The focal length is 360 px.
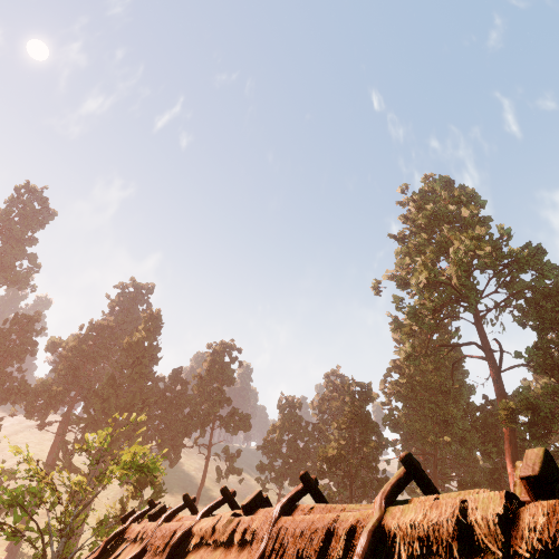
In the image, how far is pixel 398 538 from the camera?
3079mm

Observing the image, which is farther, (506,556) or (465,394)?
(465,394)

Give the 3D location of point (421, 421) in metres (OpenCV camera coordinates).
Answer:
(18.28, 18.03, 47.40)

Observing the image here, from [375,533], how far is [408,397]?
1860 inches

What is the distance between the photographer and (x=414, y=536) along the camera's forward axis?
9.80 ft

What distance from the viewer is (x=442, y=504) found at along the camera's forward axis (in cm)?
298

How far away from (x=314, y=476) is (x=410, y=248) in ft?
145

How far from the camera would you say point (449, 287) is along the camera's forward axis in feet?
130

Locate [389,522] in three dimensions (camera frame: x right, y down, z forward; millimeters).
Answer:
(945, 2059, 3205)

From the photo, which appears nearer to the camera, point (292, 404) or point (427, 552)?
point (427, 552)

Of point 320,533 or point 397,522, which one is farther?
point 320,533

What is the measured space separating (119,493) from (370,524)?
3335 inches

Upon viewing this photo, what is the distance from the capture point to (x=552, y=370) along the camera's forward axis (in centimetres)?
3239

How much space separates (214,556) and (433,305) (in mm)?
35861

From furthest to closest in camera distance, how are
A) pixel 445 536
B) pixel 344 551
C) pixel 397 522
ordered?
pixel 344 551 → pixel 397 522 → pixel 445 536

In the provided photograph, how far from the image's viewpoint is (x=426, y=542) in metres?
3.08

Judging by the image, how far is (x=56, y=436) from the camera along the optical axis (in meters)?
54.4

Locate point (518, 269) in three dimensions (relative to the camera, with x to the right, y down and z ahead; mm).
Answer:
(22855, -1069, 34151)

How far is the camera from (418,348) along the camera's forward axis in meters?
50.1

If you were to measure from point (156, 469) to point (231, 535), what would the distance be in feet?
61.3

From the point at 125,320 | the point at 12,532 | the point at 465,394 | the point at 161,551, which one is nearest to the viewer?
the point at 161,551

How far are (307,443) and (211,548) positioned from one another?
51400 mm

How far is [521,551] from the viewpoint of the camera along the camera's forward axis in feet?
7.71
